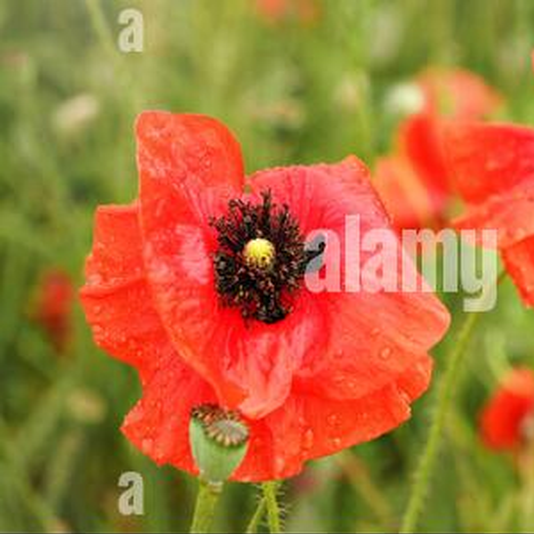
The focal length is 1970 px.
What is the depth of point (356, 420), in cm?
35.9
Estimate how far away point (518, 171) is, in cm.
41.6
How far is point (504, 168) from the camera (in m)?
0.417
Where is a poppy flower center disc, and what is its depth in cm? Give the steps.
Position in the image: (258, 258)
Edge pixels: (262, 194), (262, 321)
Span in the image = 321 − 194 = 127 px
Actual span ≈ 2.4 cm
Distance = focal length × actual span ÷ span in the image = 1970 × 2.4 ÷ 127 = 37.2 cm
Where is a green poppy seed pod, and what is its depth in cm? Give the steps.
Position in the image: (218, 442)
Edge pixels: (214, 406), (219, 485)
Span in the image = √((219 − 214)² + (485 − 406)²) = 79 px
Actual span ≈ 1.4 cm
Distance = focal length × actual span ÷ span in the image = 1970 × 1.4 ÷ 79 = 34.9 cm
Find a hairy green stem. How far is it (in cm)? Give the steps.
Position in the image: (436, 426)
Edge pixels: (406, 533), (470, 314)
Span in the image = √((470 − 406)² + (533 − 314)²) = 228 px
Actual span ≈ 4.8 cm
Distance = focal length × actual span ÷ span in the image = 1970 × 4.8 ÷ 228 = 41.5 cm
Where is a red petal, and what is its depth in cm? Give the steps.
Position in the image: (187, 264)
Edge pixels: (159, 114), (251, 413)
Span in the image = √((251 − 159)² + (413 − 114)²) = 313 px
Actual span ≈ 5.7 cm
Distance = focal length × actual span ÷ span in the image = 1970 × 5.7 ÷ 313 = 35.9 cm
